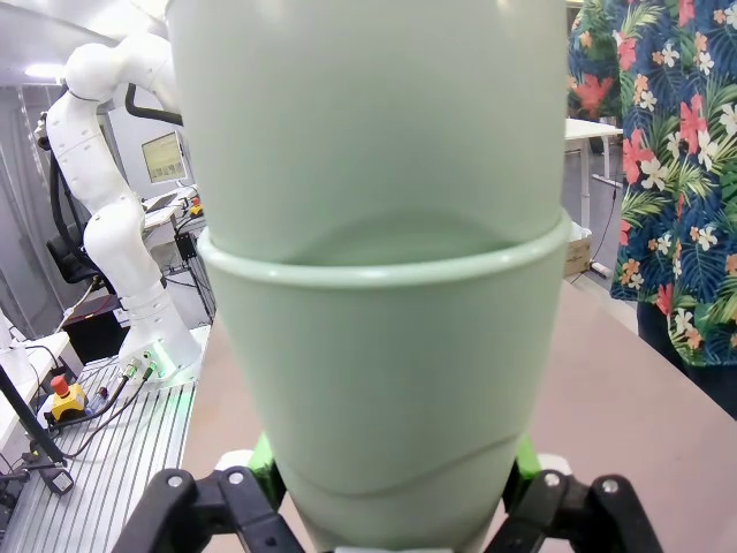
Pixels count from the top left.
Question: In terms of depth, which comes first from the camera: the spot at pixel <343, 378> or the spot at pixel <19, 228>?
Answer: the spot at pixel <343, 378>

Question: Which of the spot at pixel <181, 339> and the spot at pixel <73, 273> is the camera farther from?
Answer: the spot at pixel <73, 273>

Question: distance camera the spot at pixel <19, 266>
Answer: ~299 centimetres

